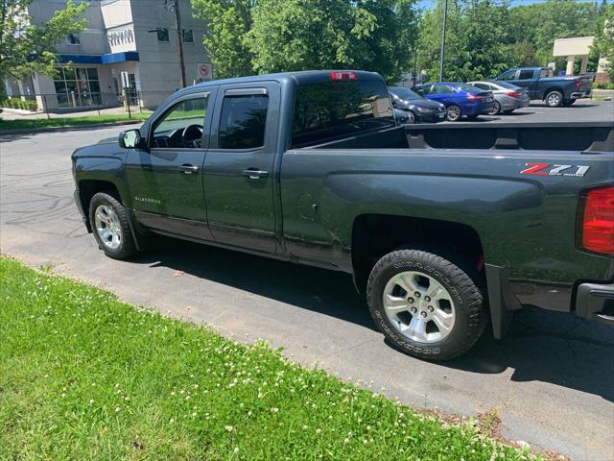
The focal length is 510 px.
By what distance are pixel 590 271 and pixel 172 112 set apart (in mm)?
3997

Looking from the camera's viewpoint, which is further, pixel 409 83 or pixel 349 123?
pixel 409 83

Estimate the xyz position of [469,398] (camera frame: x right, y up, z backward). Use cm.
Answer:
(101, -104, -319)

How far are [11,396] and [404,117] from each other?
549 inches

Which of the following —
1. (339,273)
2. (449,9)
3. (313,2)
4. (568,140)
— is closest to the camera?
(568,140)

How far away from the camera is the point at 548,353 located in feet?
12.0

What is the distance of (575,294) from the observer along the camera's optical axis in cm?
292

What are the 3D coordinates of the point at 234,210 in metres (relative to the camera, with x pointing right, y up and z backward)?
(-0.62, 0.17, -4.39)

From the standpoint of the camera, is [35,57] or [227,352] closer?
[227,352]

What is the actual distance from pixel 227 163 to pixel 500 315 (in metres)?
2.45

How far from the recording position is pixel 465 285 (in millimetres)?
3250

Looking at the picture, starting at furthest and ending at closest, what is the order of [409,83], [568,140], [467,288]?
1. [409,83]
2. [568,140]
3. [467,288]

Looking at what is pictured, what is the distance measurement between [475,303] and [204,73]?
23.2 m

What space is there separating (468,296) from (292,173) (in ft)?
5.09

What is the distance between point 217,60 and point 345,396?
116 feet

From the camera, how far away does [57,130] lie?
2523 cm

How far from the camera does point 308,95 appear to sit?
4227 mm

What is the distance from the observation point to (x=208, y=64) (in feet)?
82.6

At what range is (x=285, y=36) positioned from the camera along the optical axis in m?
25.8

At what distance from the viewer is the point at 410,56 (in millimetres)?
30469

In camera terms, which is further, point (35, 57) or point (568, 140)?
point (35, 57)

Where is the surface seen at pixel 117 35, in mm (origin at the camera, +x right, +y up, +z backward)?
(-14907, 15360, -40219)

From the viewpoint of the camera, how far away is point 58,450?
2.76m
